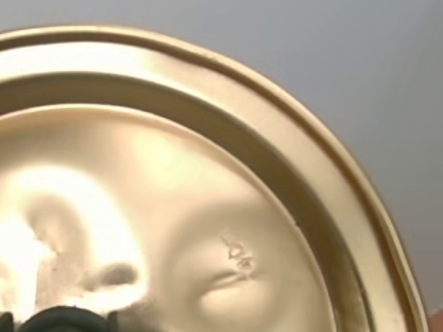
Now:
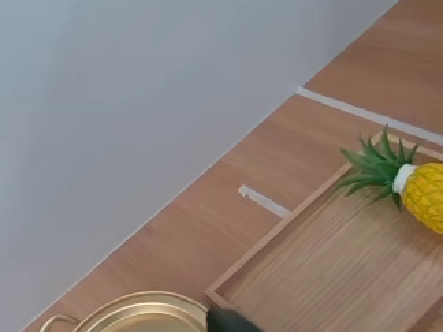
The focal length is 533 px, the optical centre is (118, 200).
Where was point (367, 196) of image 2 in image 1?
out of view
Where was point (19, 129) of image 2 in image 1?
hidden
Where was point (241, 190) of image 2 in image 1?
out of view
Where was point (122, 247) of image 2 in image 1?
out of view
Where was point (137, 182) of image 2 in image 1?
out of view
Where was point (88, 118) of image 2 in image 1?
hidden
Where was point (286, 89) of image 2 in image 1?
out of view
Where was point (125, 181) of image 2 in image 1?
out of view
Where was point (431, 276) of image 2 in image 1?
out of view
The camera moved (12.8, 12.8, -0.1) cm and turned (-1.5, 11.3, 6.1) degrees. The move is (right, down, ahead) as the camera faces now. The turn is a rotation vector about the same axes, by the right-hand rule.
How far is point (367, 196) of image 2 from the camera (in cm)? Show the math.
In image 1: out of view, so can't triangulate
Depth ≈ 53.8 cm
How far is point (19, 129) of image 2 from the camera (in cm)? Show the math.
In image 1: hidden, so can't triangulate
Depth ≈ 50.8 cm
